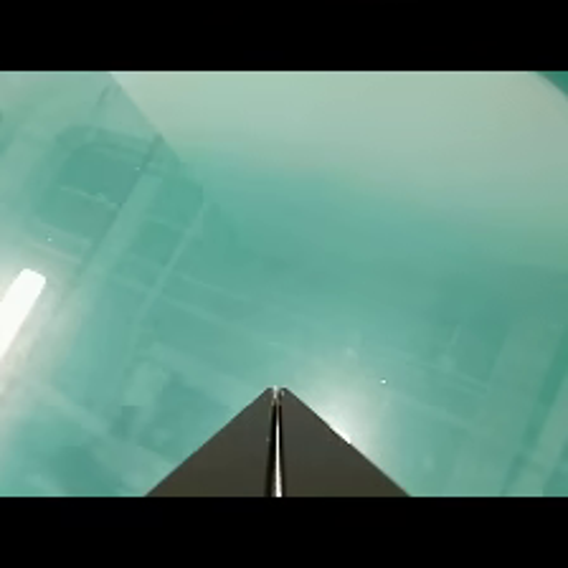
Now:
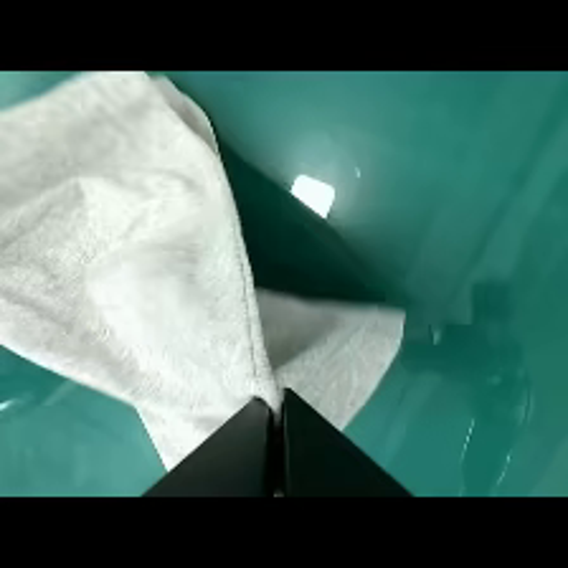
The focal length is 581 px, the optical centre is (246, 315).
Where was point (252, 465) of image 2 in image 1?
on the gripper
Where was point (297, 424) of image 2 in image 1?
on the gripper
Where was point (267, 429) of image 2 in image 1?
on the gripper
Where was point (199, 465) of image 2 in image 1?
on the gripper
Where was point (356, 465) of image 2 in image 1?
on the gripper
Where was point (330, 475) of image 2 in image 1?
on the gripper
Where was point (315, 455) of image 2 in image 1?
on the gripper
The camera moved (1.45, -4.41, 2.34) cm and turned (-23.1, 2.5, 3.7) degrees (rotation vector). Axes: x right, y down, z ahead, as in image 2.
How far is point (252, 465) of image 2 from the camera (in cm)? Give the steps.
Same point in image 1: it moves with the camera, so can't triangulate
Estimated depth ≈ 11.8 cm
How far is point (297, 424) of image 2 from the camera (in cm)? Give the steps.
Same point in image 1: it moves with the camera, so can't triangulate
Estimated depth ≈ 13.8 cm
